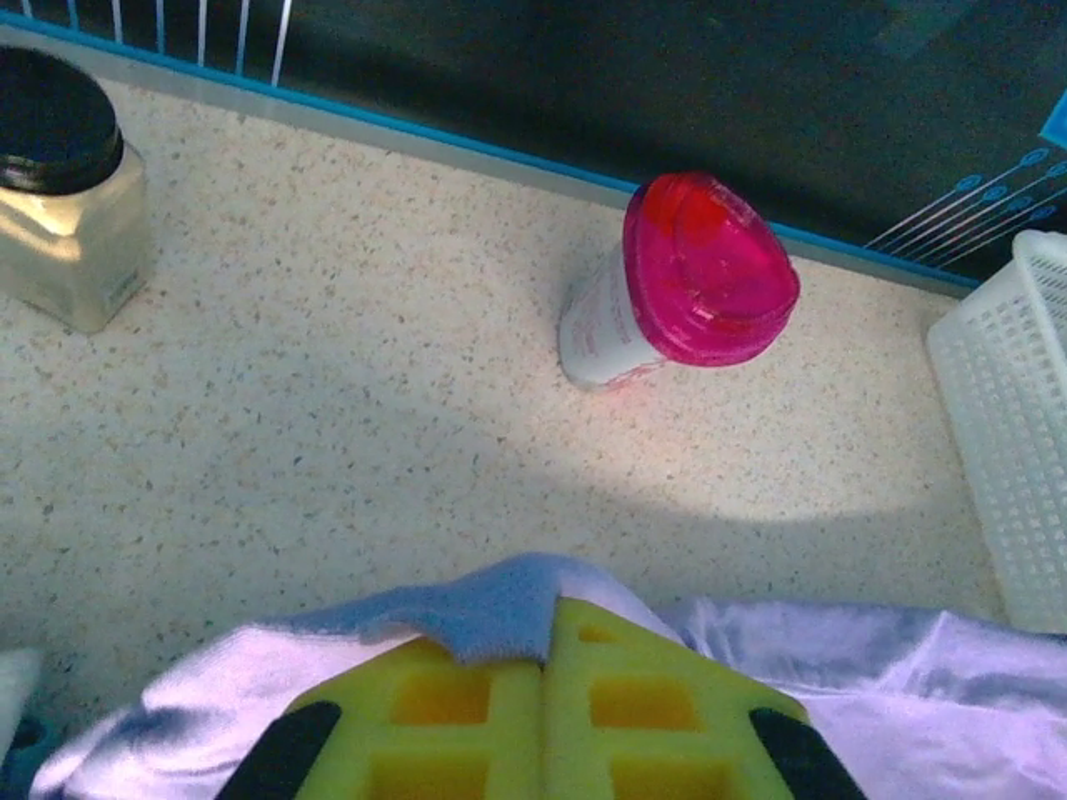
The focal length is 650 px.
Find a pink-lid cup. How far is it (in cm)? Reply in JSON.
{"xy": [697, 290], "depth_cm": 28.2}
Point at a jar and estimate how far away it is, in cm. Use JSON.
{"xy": [75, 242], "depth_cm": 20.8}
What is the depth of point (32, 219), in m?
0.197
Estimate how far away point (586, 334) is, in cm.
34.2
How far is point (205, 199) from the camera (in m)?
0.308
